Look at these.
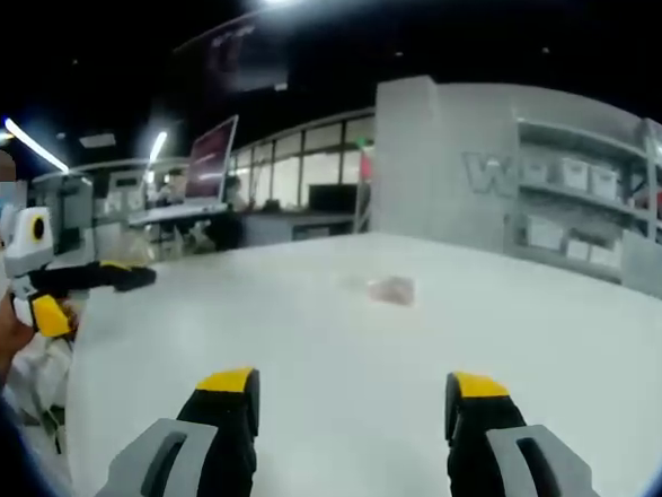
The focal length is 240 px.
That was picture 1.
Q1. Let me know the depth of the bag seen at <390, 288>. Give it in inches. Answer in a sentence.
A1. Looking through the camera, the bag seen at <390, 288> is about 14.6 inches away.

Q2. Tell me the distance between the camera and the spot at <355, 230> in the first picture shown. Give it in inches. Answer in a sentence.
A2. From the lens, the spot at <355, 230> in the first picture shown is about 122.2 inches away.

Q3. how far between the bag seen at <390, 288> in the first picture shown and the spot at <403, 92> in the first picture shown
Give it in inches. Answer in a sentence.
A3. The Euclidean distance from the bag seen at <390, 288> in the first picture shown to the spot at <403, 92> in the first picture shown measures 139.9 inches.

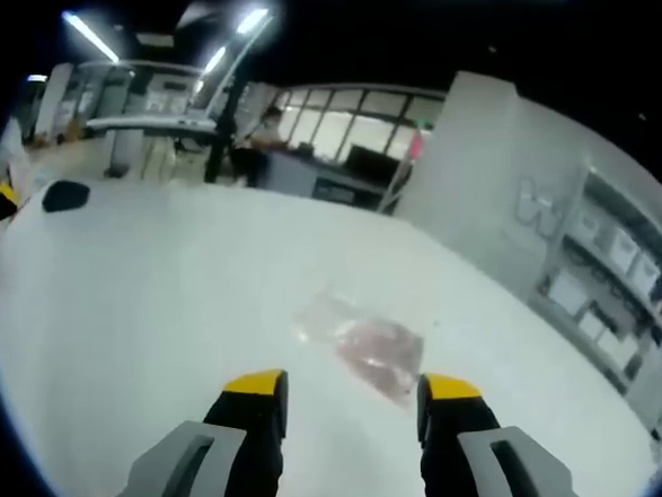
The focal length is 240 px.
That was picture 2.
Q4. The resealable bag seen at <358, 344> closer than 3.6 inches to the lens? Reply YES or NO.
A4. NO.

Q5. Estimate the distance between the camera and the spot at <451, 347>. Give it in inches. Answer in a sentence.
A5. The depth at the spot at <451, 347> is 10.3 inches.

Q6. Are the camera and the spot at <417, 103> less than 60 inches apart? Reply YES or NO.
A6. NO.

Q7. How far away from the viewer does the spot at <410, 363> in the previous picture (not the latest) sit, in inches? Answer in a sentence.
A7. The z-distance from the camera to the spot at <410, 363> in the previous picture (not the latest) is 8.3 inches.

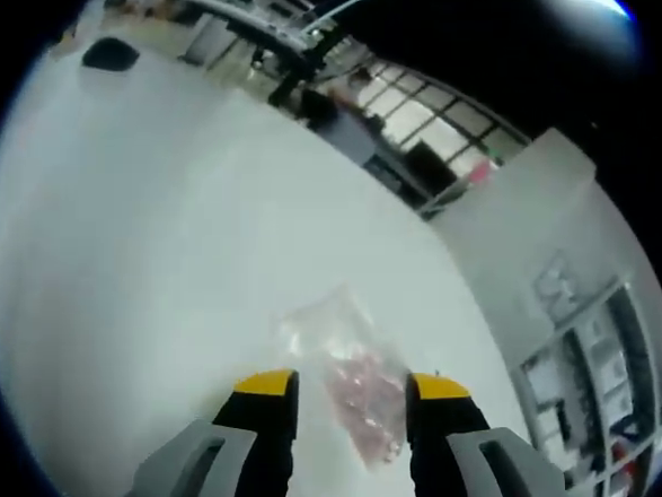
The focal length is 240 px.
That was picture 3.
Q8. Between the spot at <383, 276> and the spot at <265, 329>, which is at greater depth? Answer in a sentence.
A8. Between the spot at <383, 276> and the spot at <265, 329>, the greater distance from the camera belongs to the spot at <383, 276>.

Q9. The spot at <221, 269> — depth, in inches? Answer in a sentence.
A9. From the viewpoint of this photo, the spot at <221, 269> is 5.4 inches away.

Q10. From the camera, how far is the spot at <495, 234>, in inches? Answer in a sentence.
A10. The depth of the spot at <495, 234> is 95.0 inches.

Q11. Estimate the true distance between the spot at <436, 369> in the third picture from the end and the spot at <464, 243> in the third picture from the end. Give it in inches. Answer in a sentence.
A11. Between the spot at <436, 369> in the third picture from the end and the spot at <464, 243> in the third picture from the end, the distance is 119.9 inches.

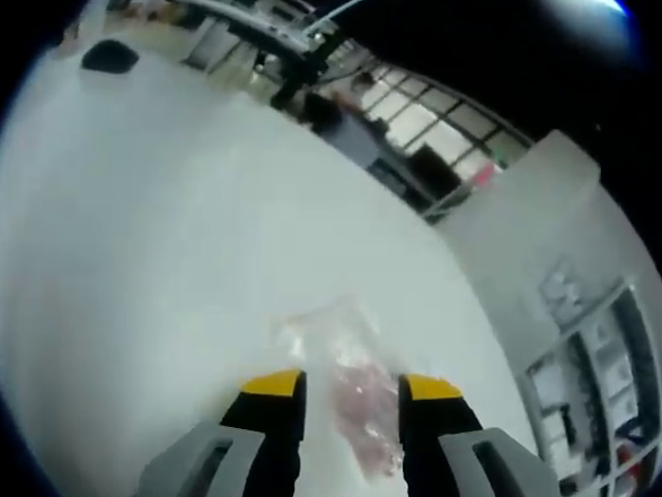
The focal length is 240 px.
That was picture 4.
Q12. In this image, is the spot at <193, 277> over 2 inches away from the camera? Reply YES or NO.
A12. YES.

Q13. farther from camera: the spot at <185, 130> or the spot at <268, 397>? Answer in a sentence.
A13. Depth comparison of the spot at <185, 130> and the spot at <268, 397>: the farther is the spot at <185, 130>.

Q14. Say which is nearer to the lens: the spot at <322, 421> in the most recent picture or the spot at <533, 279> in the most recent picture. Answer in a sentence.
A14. Between the spot at <322, 421> in the most recent picture and the spot at <533, 279> in the most recent picture, the one that comes first in depth is the spot at <322, 421> in the most recent picture.

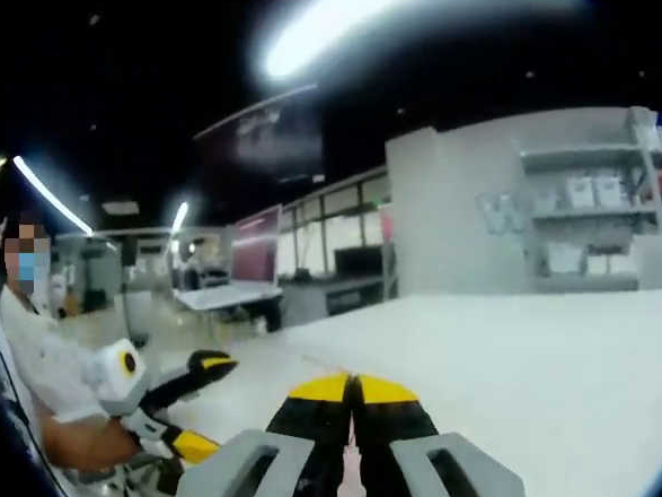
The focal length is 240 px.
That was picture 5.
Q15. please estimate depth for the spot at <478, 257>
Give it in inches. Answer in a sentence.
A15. In camera coordinates, the spot at <478, 257> has a depth of 92.5 inches.

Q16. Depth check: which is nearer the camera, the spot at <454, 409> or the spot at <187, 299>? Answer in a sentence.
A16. Of the spot at <454, 409> and the spot at <187, 299>, the shallower in depth is the spot at <454, 409>.

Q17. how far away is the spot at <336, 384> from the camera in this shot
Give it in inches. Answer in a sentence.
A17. The spot at <336, 384> has a depth from the camera of 3.7 inches.

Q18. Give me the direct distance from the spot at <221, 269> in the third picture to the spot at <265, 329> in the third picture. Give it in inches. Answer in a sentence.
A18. Between the spot at <221, 269> in the third picture and the spot at <265, 329> in the third picture, the distance is 1.8 inches.

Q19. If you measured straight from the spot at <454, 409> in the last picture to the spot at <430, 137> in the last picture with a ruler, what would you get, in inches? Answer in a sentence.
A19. Going straight from the spot at <454, 409> in the last picture to the spot at <430, 137> in the last picture covers 125.1 inches.

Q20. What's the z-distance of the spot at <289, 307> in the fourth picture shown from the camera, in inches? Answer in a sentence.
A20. Along the camera's viewing axis, the spot at <289, 307> in the fourth picture shown is 6.1 inches out.

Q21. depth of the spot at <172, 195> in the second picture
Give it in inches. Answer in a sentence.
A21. The camera sees the spot at <172, 195> in the second picture at a depth of 13.7 inches.

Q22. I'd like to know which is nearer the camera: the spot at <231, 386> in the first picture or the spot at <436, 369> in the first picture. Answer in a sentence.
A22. Of the spot at <231, 386> in the first picture and the spot at <436, 369> in the first picture, the camera is closer to the spot at <231, 386> in the first picture.

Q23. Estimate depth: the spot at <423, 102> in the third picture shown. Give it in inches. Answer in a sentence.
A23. From the lens, the spot at <423, 102> in the third picture shown is about 144.8 inches away.

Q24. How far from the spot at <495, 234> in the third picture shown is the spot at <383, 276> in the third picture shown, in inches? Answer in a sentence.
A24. From the spot at <383, 276> in the third picture shown to the spot at <495, 234> in the third picture shown it is 113.3 inches.

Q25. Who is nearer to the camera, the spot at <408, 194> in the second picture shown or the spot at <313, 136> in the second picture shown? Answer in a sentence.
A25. Depth-wise, of the spot at <408, 194> in the second picture shown and the spot at <313, 136> in the second picture shown, the nearer is the spot at <408, 194> in the second picture shown.

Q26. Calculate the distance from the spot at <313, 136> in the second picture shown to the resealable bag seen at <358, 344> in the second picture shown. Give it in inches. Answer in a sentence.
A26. The distance separating the spot at <313, 136> in the second picture shown and the resealable bag seen at <358, 344> in the second picture shown is roughly 197.3 inches.

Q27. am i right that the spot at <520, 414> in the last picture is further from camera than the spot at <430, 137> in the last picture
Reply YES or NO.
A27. NO.

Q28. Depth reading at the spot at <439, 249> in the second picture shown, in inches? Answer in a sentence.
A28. The spot at <439, 249> in the second picture shown is at a depth of 30.8 inches.

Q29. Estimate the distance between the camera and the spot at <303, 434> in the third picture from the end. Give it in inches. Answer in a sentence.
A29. The distance between the lens and the spot at <303, 434> in the third picture from the end is 4.1 inches.

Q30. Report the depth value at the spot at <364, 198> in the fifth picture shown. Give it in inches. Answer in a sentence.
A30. The camera sees the spot at <364, 198> in the fifth picture shown at a depth of 158.7 inches.

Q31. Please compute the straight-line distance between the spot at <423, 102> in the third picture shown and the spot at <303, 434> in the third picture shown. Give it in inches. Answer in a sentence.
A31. The distance of the spot at <423, 102> in the third picture shown from the spot at <303, 434> in the third picture shown is about 194.1 inches.

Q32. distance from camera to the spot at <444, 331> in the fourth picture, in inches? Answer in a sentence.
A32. The depth of the spot at <444, 331> in the fourth picture is 12.9 inches.

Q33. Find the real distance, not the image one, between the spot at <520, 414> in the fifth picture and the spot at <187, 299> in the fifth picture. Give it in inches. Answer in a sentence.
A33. The distance of the spot at <520, 414> in the fifth picture from the spot at <187, 299> in the fifth picture is about 30.9 inches.

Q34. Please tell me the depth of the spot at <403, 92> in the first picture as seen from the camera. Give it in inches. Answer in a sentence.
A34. Seen from the camera, the spot at <403, 92> in the first picture lies at a depth of 112.3 inches.

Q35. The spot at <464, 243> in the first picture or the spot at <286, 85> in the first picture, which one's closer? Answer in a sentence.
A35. Looking at the spot at <286, 85> in the first picture and the spot at <464, 243> in the first picture, the camera sits closer to the spot at <286, 85> in the first picture.

